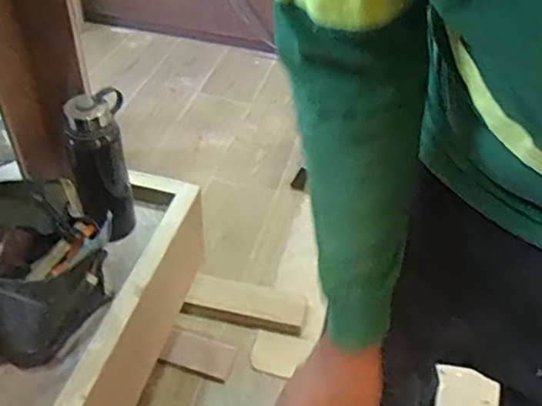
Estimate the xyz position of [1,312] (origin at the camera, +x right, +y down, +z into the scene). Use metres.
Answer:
(-0.346, 0.139, 0.746)

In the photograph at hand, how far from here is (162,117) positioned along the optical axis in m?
1.846

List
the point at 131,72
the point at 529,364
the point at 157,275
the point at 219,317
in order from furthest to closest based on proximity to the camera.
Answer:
the point at 131,72, the point at 219,317, the point at 157,275, the point at 529,364

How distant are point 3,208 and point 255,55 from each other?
61.30 inches

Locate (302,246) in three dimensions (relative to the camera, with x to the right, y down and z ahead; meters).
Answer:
(0.083, 0.112, 1.482)

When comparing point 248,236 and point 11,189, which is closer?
point 11,189

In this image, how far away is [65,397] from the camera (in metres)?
0.768

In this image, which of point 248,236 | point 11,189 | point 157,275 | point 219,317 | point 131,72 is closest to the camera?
point 11,189

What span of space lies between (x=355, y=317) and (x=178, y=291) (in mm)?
646

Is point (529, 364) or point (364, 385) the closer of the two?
point (364, 385)

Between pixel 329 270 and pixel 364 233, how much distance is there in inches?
1.84

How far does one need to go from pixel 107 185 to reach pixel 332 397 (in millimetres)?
599

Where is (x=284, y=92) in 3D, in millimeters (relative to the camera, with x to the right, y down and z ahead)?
(51, -420, 2125)

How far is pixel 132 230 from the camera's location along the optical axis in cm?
105.9

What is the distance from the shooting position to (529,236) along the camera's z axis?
0.522 metres

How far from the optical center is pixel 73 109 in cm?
86.3

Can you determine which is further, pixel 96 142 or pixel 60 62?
pixel 60 62

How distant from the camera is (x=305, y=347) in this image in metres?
1.290

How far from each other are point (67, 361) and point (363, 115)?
62.6 centimetres

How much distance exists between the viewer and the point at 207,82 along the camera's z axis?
6.984 feet

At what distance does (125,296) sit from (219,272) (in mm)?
541

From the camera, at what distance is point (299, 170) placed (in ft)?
5.566

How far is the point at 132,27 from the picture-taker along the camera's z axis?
7.808 ft
